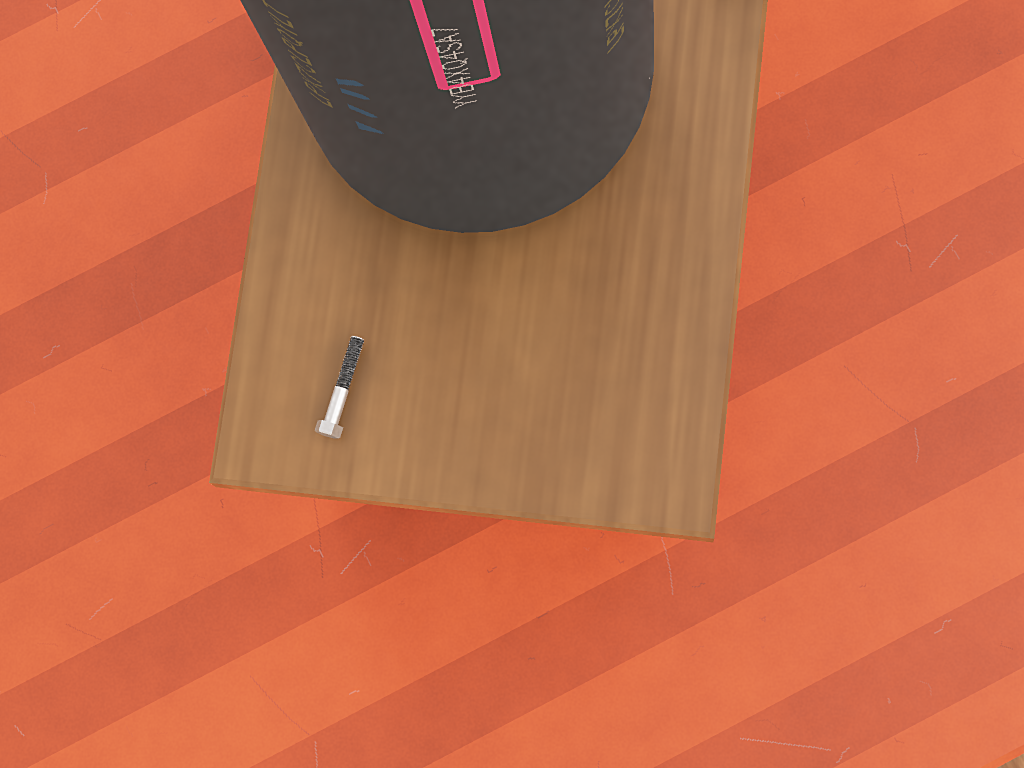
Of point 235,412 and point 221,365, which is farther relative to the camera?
point 221,365

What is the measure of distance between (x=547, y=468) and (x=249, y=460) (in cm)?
6.0

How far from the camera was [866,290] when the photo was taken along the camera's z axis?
0.46 metres

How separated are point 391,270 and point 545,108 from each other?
7.2 centimetres

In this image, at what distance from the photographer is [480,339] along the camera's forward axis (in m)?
0.36

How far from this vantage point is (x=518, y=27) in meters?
0.27

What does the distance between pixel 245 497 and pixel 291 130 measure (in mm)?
124

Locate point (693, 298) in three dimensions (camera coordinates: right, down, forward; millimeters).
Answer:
(36, -17, 358)

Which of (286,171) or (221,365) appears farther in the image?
(221,365)

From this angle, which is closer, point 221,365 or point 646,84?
point 646,84

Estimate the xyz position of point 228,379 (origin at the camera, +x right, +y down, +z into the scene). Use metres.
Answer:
(-0.057, -0.001, 0.362)

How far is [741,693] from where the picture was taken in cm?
44.2

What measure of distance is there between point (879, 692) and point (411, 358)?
15.8 centimetres

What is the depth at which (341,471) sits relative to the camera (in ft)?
1.17

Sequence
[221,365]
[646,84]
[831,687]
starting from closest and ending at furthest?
[646,84] → [831,687] → [221,365]

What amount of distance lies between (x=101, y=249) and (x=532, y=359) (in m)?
0.17

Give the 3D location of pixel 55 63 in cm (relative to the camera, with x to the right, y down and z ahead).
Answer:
(-12.5, -8.8, 49.2)

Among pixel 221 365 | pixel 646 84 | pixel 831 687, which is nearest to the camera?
pixel 646 84

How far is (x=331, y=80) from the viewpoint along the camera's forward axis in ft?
0.95

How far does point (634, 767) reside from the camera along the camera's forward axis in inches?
17.32

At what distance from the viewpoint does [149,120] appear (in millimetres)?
486

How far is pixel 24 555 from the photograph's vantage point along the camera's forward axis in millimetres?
464

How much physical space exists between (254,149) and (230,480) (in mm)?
150
